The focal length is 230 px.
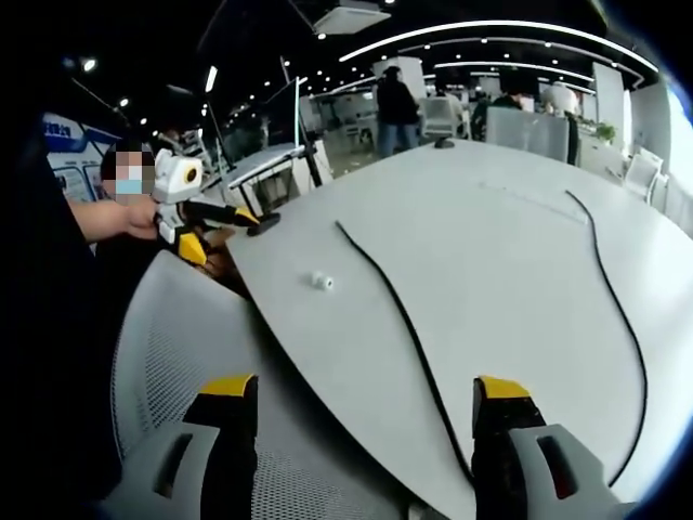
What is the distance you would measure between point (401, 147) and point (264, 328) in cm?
339.3

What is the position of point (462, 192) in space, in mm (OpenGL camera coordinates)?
(259, 187, -496)

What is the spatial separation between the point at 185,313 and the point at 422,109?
10.774ft

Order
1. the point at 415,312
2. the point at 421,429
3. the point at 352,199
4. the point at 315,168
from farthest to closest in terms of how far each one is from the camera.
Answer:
the point at 315,168 > the point at 352,199 > the point at 415,312 > the point at 421,429

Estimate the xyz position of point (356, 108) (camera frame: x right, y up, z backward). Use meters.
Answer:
(0.000, 3.677, -4.340)

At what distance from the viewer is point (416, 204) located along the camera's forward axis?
48.7 centimetres

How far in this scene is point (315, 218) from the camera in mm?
541

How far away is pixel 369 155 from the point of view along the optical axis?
3859mm

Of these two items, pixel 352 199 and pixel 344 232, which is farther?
pixel 352 199

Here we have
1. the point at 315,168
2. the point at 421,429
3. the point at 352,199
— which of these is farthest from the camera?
the point at 315,168

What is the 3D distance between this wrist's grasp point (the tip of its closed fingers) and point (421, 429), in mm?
107

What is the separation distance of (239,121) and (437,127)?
12.294 ft

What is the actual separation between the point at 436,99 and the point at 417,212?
282.8 centimetres

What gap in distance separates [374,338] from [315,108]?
560.0cm

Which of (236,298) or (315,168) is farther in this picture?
(315,168)

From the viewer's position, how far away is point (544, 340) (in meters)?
0.186

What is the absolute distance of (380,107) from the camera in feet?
8.701

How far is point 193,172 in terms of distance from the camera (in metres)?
0.254

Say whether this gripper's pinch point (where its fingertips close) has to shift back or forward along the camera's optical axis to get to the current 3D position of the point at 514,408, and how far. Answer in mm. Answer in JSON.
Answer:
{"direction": "back", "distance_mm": 68}

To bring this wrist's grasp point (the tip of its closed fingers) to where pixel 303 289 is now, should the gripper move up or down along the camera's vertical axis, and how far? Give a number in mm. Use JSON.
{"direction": "up", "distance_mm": 29}

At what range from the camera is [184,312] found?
23.6 centimetres

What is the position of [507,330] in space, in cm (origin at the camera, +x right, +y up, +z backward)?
(17.2, -7.1, -21.4)

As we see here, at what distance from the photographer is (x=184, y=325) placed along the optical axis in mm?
220

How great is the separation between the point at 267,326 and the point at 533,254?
0.441m

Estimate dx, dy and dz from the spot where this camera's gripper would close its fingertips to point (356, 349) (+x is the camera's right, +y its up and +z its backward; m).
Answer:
(-0.004, -0.029, -0.123)

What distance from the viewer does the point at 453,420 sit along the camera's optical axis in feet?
0.529

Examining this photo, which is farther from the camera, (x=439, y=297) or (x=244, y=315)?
(x=244, y=315)
